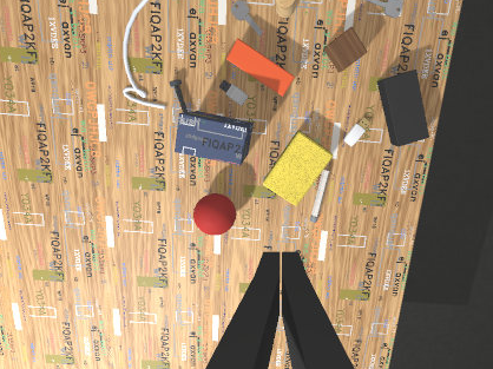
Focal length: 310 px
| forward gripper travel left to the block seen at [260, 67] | 10.9 inches |
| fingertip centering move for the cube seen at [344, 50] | Right: 2.9 inches, up: 5.3 inches |
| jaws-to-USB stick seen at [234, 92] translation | Left: 2.4 inches, up: 3.5 inches, forward: 11.8 inches |
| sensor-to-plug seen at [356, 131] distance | 16.3 inches |
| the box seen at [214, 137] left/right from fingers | Left: 3.0 inches |
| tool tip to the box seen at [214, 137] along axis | 9.1 inches |
